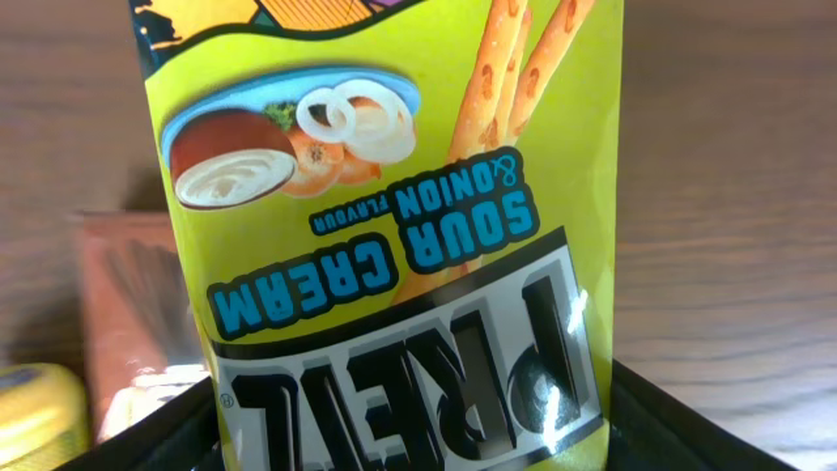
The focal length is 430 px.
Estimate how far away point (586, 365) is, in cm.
7.4
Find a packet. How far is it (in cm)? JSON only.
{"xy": [385, 130], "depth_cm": 6.8}
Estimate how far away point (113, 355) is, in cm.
15.6
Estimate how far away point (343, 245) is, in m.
0.069
